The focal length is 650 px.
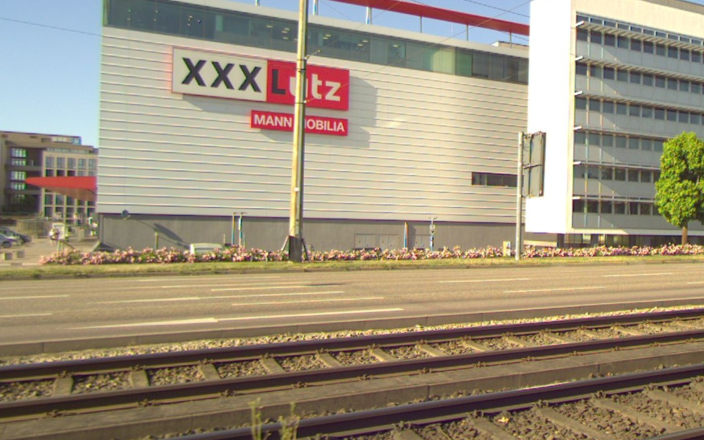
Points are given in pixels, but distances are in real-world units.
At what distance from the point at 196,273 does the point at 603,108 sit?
56083 mm

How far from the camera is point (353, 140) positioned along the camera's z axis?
245 feet

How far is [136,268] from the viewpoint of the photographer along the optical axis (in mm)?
22249

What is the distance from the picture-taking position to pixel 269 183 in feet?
236

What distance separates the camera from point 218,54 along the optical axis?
2739 inches

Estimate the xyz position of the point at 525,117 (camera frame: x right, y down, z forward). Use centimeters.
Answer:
(1918, -1092, 7051)

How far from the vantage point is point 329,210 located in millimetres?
73884

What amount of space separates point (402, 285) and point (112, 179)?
5752 cm

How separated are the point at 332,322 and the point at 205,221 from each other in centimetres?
6226

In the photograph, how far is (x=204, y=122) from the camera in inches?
2749

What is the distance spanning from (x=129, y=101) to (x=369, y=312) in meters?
62.9

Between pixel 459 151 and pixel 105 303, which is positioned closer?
pixel 105 303

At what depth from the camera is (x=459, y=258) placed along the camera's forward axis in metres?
25.6

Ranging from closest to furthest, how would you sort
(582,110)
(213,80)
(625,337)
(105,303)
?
1. (625,337)
2. (105,303)
3. (582,110)
4. (213,80)

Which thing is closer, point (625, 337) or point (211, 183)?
point (625, 337)

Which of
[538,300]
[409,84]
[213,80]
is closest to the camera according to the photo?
[538,300]

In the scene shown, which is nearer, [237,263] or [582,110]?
[237,263]

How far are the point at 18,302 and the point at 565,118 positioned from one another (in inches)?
2316

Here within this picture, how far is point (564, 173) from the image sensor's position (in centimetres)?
6374

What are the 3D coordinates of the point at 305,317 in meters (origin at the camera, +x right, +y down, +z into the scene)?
(-0.63, 1.33, 9.57)

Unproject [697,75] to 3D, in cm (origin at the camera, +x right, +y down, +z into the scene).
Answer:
(3918, -1591, 6901)

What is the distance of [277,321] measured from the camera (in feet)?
30.9

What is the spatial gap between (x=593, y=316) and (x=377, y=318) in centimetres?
332
